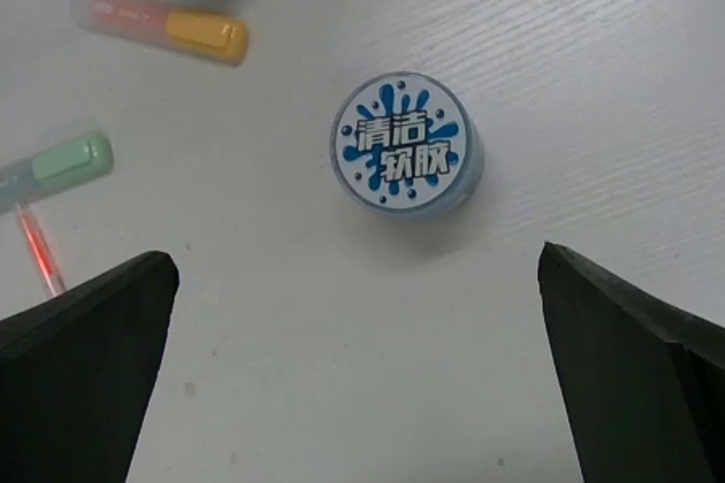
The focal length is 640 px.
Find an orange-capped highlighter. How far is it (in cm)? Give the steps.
Position in the image: (146, 21)
Edge pixels: (154, 44), (163, 3)
Size in pixels = √((163 - 154)² + (44 - 3)²) = 42 px
Actual size ≈ 2.5 cm
Distance = focal length × actual size / size in pixels = 640 × 2.5 / 42 = 38.1 cm
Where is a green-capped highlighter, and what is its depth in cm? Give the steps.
Position in the image: (78, 160)
Edge pixels: (22, 160), (37, 199)
Size in pixels = √((37 - 22)² + (199 - 160)²) = 42 px
Actual size ≈ 2.6 cm
Distance = focal length × actual size / size in pixels = 640 × 2.6 / 42 = 39.6 cm
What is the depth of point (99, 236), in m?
0.391
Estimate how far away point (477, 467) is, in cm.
33.3
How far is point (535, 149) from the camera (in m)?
0.336
